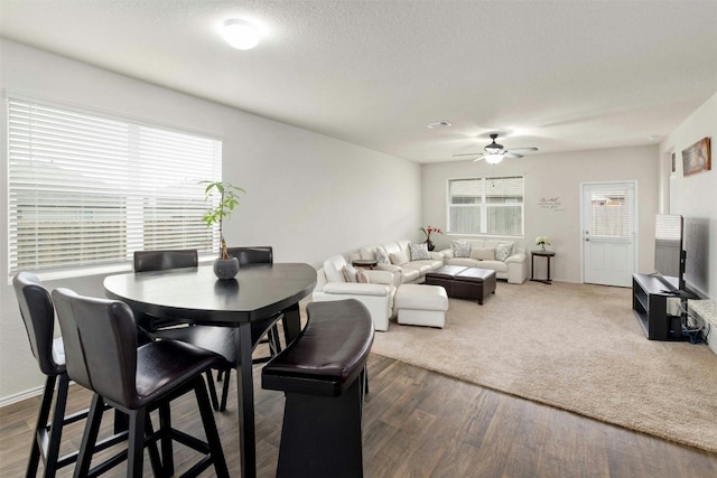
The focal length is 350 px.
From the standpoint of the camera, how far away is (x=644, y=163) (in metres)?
6.02

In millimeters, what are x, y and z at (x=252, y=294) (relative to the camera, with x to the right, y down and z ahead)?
(-473, 250, 1568)

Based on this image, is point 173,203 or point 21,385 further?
point 173,203

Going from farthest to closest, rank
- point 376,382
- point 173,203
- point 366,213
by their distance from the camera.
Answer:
point 366,213 > point 173,203 > point 376,382

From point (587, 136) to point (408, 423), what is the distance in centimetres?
510

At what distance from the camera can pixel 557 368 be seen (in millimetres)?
2977

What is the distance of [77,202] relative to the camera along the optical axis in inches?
110

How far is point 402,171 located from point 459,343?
4660 mm

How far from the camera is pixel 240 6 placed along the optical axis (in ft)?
6.58

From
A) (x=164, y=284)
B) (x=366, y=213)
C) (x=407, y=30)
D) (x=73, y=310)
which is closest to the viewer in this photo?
(x=73, y=310)

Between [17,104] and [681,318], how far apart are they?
6181mm

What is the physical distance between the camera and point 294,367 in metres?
1.20

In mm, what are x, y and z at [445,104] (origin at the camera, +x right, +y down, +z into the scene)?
(929, -1439, 3760)

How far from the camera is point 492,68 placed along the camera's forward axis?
2830 mm

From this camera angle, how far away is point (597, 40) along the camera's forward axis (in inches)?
93.4

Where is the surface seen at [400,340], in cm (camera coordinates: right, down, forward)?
(44, 106, 364)

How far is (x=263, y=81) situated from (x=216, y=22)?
921 millimetres

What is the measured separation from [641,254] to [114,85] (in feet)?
25.6

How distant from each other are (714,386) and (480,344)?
1719mm

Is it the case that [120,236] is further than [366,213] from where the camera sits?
No

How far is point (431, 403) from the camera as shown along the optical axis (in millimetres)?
2449

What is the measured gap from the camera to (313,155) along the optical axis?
504 centimetres

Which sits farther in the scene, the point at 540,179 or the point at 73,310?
the point at 540,179
